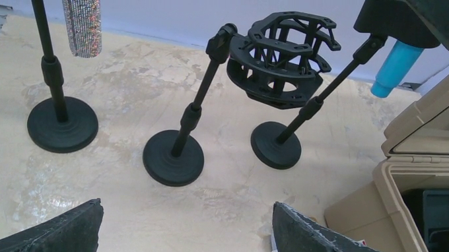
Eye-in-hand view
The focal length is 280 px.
Input: Is the black stand @ (x=61, y=119) left or right of the robot hand?
Output: Left
Input: How far is the silver microphone displaced sideways from the gripper fingers in millimetres?
Output: 122 millimetres to the left
Input: Tell me how much farther the gripper must advance to line up with the black stand @ (x=61, y=119). Measure in millimetres.
Output: ~278 millimetres
Input: If the end effector travels 500 millimetres straight along where it's pointed, does it stop short of the silver microphone? (Y/N)
Output: N
